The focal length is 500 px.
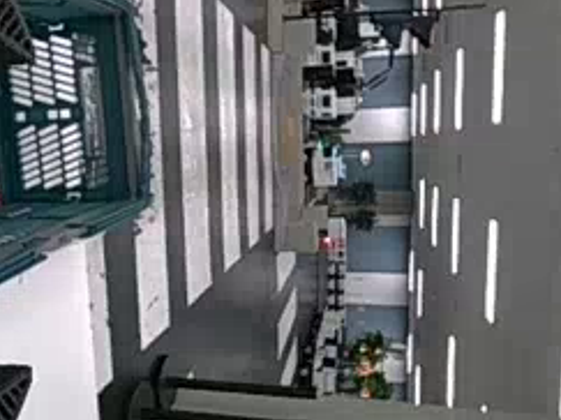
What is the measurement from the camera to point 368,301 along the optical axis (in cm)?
1358.9

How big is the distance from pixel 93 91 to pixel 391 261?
13.36 metres

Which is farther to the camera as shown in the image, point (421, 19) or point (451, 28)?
point (451, 28)

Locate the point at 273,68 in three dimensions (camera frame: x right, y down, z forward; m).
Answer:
(-0.110, -1.836, 6.516)

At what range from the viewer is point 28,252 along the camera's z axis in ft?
1.05

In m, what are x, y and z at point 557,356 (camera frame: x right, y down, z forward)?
(2.209, 1.185, 4.269)

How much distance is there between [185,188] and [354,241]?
10.71m

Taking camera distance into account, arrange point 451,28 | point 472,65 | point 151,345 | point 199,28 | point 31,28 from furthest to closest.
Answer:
point 451,28 > point 472,65 > point 199,28 > point 151,345 > point 31,28

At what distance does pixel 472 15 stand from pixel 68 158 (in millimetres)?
7960

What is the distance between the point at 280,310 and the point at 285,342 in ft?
2.21

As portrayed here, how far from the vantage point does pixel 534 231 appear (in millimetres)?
4888

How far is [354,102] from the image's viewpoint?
9.84 metres

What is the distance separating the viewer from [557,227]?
170.17 inches

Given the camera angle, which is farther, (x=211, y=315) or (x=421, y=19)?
(x=421, y=19)

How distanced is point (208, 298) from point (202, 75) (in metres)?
1.67

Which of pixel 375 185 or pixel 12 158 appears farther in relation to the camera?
pixel 375 185

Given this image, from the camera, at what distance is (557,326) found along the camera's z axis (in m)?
4.28

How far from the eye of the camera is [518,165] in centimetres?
537.4

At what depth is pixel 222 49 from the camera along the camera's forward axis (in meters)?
4.15

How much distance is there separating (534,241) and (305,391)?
3101 millimetres

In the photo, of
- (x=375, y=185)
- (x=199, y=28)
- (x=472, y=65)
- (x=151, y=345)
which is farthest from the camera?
(x=375, y=185)

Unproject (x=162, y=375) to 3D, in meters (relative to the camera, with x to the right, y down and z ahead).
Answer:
(-0.691, 0.966, 2.855)

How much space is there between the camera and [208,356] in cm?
380.9
